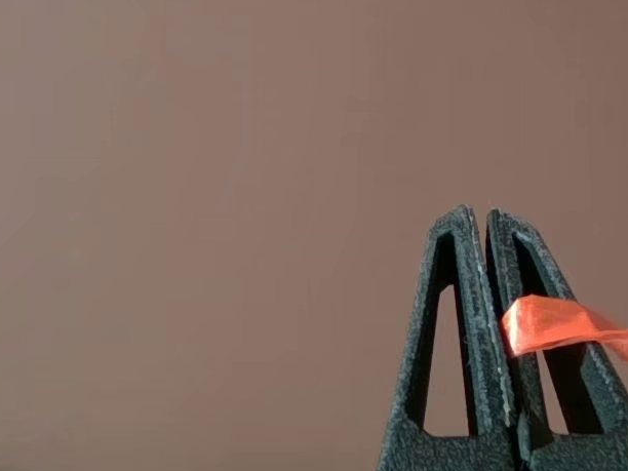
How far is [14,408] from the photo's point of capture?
846 mm

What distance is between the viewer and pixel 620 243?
809mm

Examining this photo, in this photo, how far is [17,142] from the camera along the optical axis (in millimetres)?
743

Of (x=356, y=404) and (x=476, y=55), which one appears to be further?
(x=356, y=404)

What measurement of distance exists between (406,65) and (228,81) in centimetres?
19.4

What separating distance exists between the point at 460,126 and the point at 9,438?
65.4cm

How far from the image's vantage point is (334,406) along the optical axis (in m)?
0.86

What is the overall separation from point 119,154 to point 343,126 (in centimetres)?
24.0

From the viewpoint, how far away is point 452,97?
29.61 inches

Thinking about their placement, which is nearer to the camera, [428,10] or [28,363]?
[428,10]

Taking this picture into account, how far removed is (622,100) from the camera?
763mm

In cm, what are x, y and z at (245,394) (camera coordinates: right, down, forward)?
(-8.3, 19.9, 85.5)

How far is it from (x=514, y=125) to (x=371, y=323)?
29.7cm

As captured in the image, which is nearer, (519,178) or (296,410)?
(519,178)

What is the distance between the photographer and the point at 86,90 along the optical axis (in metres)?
0.73

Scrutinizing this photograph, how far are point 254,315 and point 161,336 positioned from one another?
0.361 feet

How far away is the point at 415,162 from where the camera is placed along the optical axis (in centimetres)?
76.8

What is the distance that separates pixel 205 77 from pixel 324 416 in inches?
17.38

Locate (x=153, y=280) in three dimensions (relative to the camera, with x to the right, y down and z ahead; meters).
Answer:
(-0.180, 0.052, 0.801)

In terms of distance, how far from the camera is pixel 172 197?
771 millimetres

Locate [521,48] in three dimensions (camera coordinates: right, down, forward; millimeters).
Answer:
(239, -217, 742)
